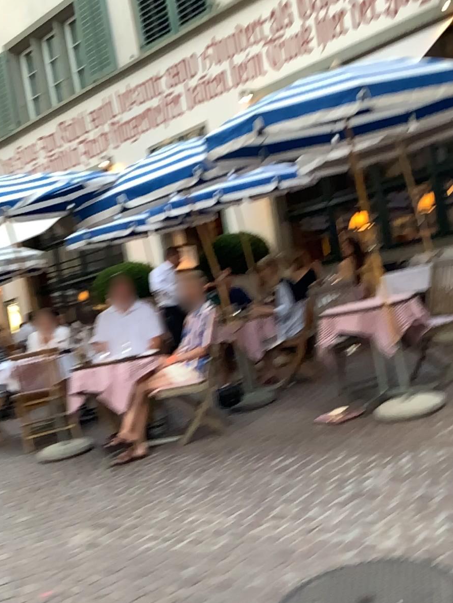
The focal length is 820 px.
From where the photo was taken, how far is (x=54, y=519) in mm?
4948

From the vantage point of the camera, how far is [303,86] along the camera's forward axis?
4.79 meters

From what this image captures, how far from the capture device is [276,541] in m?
3.75

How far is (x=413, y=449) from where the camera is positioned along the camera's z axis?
4.64 m

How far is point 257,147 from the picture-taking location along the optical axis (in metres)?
4.70

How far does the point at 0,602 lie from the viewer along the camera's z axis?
12.6ft

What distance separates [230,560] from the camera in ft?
12.0

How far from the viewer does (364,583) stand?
10.1ft

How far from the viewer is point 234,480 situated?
4.88 metres
